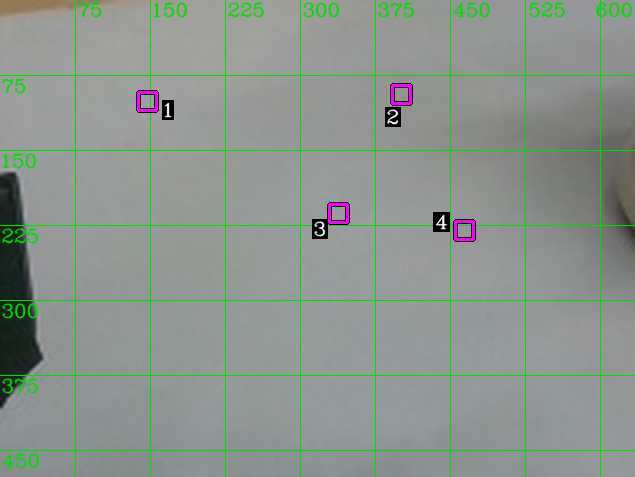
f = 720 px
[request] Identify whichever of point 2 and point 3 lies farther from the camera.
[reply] point 2
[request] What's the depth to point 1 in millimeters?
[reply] 318 mm
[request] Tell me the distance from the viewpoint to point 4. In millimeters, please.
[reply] 278 mm
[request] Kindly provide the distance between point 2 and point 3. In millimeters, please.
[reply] 93 mm
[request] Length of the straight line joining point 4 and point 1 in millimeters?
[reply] 151 mm
